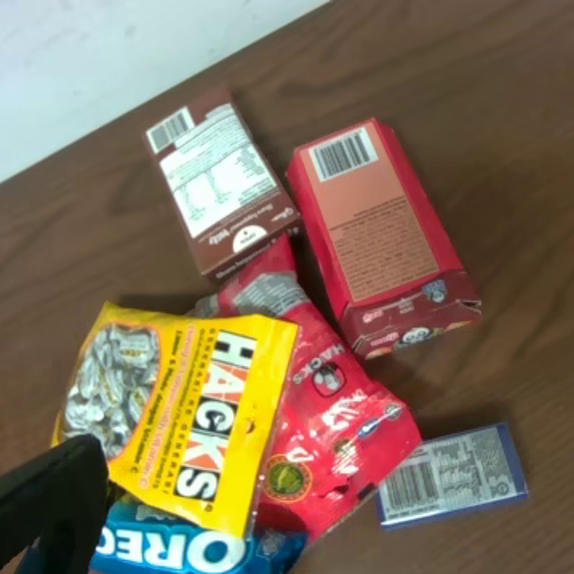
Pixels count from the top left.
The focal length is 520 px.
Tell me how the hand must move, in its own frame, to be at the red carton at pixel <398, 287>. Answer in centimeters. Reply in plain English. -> In the end effector's own frame, reaching the red carton at pixel <398, 287> takes a move of 2.6 cm to the right, 5.1 cm down and 19.5 cm forward.
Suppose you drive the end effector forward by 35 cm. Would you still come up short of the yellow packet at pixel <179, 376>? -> no
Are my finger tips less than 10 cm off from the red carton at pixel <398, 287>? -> no
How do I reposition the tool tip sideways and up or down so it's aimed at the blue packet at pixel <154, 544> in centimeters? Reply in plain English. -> Roughly 10.2 cm to the left and 16.1 cm down.
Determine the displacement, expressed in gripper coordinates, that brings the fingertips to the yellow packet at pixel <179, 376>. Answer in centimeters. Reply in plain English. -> The hand-frame displacement from the fingertips to the yellow packet at pixel <179, 376> is 9.6 cm to the left, 9.5 cm down and 16.9 cm forward.
